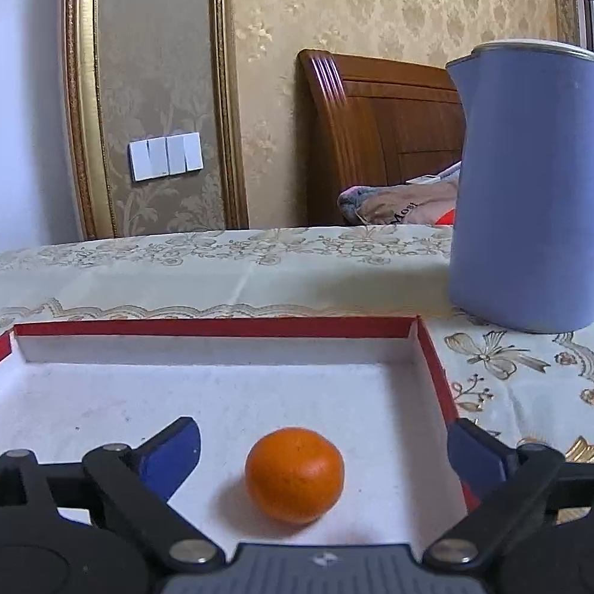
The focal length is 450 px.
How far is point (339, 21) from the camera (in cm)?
116.6
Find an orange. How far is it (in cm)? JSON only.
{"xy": [294, 468], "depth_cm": 17.5}
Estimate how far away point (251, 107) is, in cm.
108.3
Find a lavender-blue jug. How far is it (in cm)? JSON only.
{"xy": [536, 234], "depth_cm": 31.5}
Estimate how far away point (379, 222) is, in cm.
105.9
